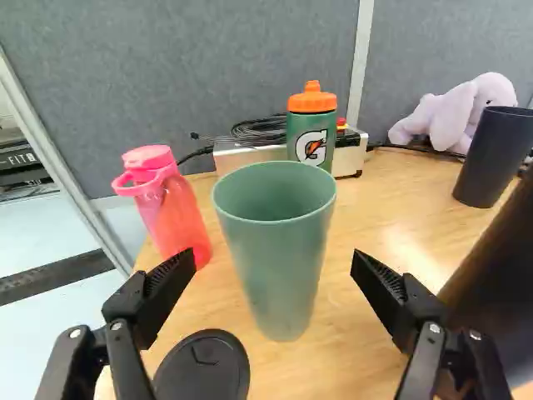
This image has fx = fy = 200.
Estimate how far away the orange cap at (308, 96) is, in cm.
27.1
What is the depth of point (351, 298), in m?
0.242
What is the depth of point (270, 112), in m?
0.581
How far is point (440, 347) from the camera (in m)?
0.092
